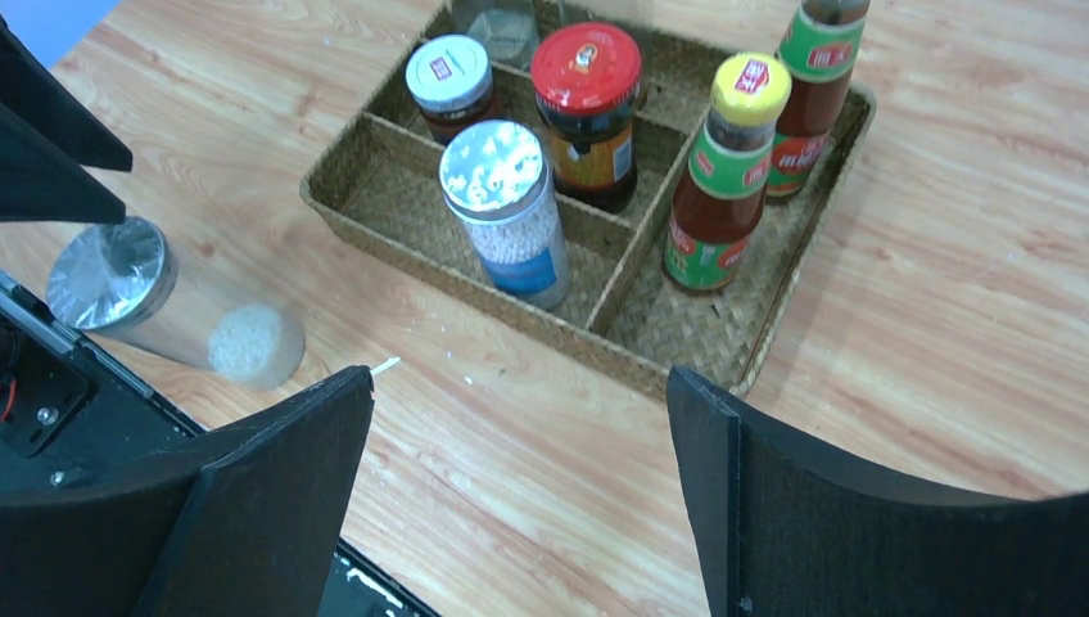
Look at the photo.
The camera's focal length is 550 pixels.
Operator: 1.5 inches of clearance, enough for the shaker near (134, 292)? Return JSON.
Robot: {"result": false}
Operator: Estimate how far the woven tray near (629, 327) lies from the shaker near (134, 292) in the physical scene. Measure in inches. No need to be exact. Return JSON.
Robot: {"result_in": 12}
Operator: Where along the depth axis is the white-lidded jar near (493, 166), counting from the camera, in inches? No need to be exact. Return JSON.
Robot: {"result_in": 11}
